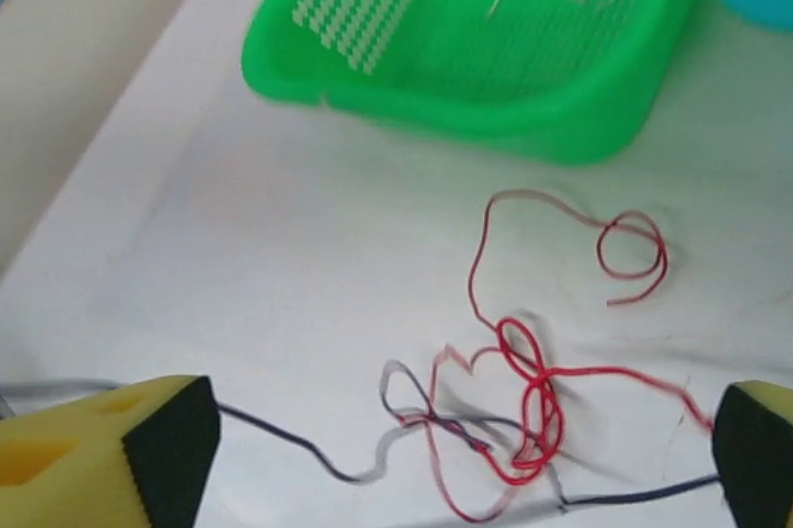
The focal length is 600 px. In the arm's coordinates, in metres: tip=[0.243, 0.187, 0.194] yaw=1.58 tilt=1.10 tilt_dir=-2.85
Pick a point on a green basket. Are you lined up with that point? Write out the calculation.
Green basket: at (385, 21)
Where the gripper would land if it went straight down: (683, 501)
Error right in the image ≈ -0.143 m
Error up in the image ≈ 0.305 m
Image right, in the arm's axes = (cos(yaw), sin(yaw)) = (cos(1.58), sin(1.58)) = (-0.009, 1.000)
Image up, in the arm's axes = (-sin(yaw), cos(yaw)) = (-1.000, -0.009)
Move = error right × image right + error up × image up = -0.143 × (-0.009, 1.000) + 0.305 × (-1.000, -0.009) = (-0.304, -0.146) m
New position = tip + move = (0.243, 0.187) + (-0.304, -0.146) = (-0.061, 0.041) m
Length of the move = √((-0.304)² + (-0.146)²) = 0.337 m
Lined up (within 0.02 m)? 0.337 ≥ 0.02, so no
